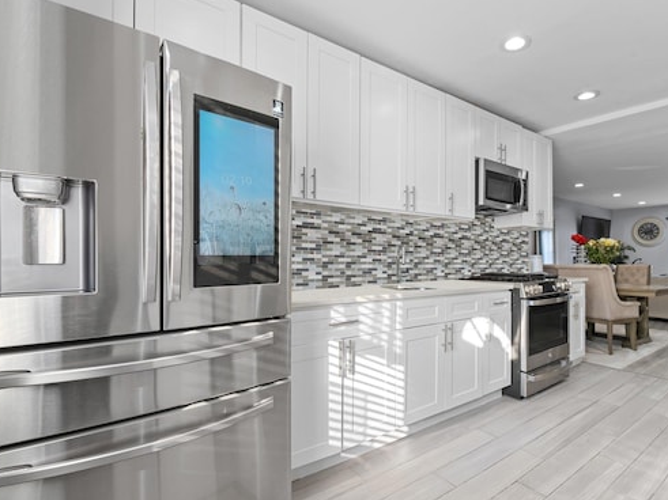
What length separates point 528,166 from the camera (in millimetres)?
3659

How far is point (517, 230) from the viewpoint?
13.3 feet

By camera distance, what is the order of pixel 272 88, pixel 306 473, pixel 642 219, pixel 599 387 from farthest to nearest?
pixel 642 219 → pixel 599 387 → pixel 306 473 → pixel 272 88

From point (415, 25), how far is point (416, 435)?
8.27 feet

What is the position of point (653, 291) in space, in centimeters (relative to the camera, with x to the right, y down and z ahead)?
(376, 49, 401)

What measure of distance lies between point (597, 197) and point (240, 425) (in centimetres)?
941

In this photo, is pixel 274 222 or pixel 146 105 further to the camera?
pixel 274 222

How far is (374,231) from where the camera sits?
290 centimetres

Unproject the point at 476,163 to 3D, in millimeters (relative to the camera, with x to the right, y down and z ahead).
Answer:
(1247, -745, 3144)

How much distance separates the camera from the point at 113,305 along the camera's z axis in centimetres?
113

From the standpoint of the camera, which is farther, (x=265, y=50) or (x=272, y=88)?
(x=265, y=50)

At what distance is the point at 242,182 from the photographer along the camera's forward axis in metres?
1.39

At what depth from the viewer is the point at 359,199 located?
96.2 inches

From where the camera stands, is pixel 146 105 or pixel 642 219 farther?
pixel 642 219

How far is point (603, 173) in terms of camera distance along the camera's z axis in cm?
560

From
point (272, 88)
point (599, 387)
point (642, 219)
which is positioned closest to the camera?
point (272, 88)

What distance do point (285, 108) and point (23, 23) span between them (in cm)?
74

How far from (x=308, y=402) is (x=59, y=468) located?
996 mm

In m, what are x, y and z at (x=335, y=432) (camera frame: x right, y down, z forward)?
(0.02, 0.94, 1.90)

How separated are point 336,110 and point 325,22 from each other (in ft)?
1.61

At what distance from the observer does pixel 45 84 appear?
1.06 metres

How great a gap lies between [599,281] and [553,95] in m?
2.25

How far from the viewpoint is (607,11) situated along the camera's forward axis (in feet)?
6.45
